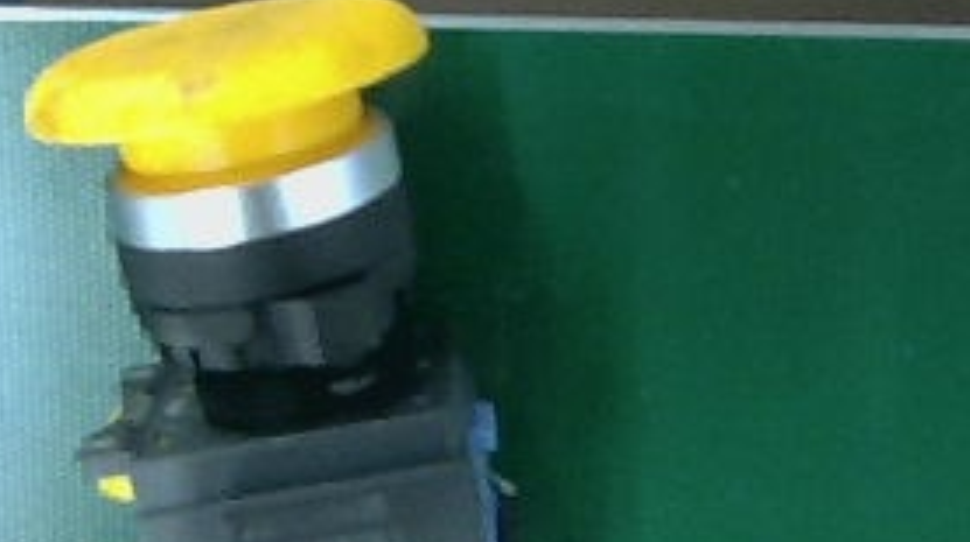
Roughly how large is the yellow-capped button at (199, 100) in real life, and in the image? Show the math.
Physical size ≈ 4.0 cm
Opposite edges: (31, 134), (420, 57)
Size in pixels = √((420 − 31)² + (134 − 57)²) = 397 px
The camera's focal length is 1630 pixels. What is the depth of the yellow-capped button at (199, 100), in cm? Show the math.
Depth = focal length × physical size / size in pixels = 1630 × 4.0 / 397 = 16.4 cm
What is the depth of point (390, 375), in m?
0.163
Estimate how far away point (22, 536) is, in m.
0.189
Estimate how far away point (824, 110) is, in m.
0.184
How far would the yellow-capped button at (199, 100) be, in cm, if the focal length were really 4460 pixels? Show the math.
Depth = focal length × physical size / size in pixels = 4460 × 4.0 / 397 = 44.9 cm
